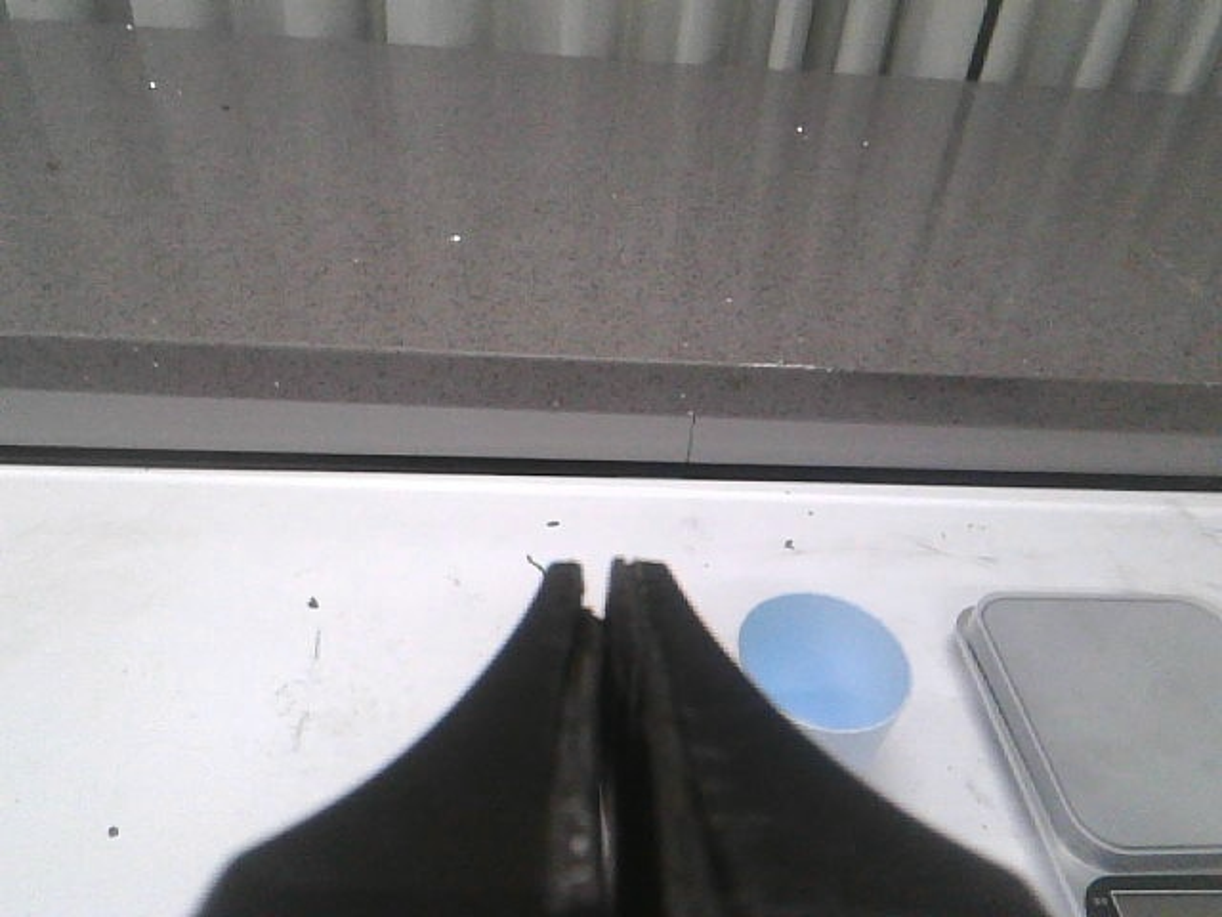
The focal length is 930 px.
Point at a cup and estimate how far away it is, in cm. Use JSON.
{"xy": [821, 658], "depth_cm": 44.6}
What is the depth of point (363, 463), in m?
0.61
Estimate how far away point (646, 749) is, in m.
0.08
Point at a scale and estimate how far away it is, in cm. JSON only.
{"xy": [1100, 686], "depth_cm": 45.7}
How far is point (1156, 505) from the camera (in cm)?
63.6
